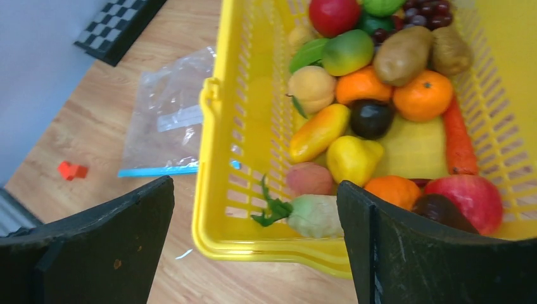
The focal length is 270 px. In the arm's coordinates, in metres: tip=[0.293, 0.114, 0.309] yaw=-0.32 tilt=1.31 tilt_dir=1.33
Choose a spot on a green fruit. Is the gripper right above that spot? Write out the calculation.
Green fruit: at (347, 52)
Spot straight below the gripper: (319, 240)
Offset right in the image ≈ 0.073 m
Offset up in the image ≈ 0.237 m
Image right, in the arm's axes = (cos(yaw), sin(yaw)) = (cos(-0.32), sin(-0.32)) = (0.949, -0.315)
Image up, in the arm's axes = (-sin(yaw), cos(yaw)) = (0.315, 0.949)
Move = offset right × image right + offset up × image up = 0.073 × (0.949, -0.315) + 0.237 × (0.315, 0.949) = (0.144, 0.202) m
Goal = tip + move = (0.293, 0.114) + (0.144, 0.202) = (0.437, 0.316) m
Distance to move = √(0.144² + 0.202²) = 0.248 m
Lined up (within 0.02 m)? 0.248 ≥ 0.02, so no
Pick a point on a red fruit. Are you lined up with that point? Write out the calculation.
Red fruit: at (334, 14)
Spot straight below the gripper: (319, 240)
Offset right in the image ≈ 0.063 m
Offset up in the image ≈ 0.310 m
Image right, in the arm's axes = (cos(yaw), sin(yaw)) = (cos(-0.32), sin(-0.32)) = (0.949, -0.315)
Image up, in the arm's axes = (-sin(yaw), cos(yaw)) = (0.315, 0.949)
Move = offset right × image right + offset up × image up = 0.063 × (0.949, -0.315) + 0.310 × (0.315, 0.949) = (0.157, 0.274) m
Goal = tip + move = (0.293, 0.114) + (0.157, 0.274) = (0.450, 0.388) m
Distance to move = √(0.157² + 0.274²) = 0.316 m
Lined up (within 0.02 m)? 0.316 ≥ 0.02, so no
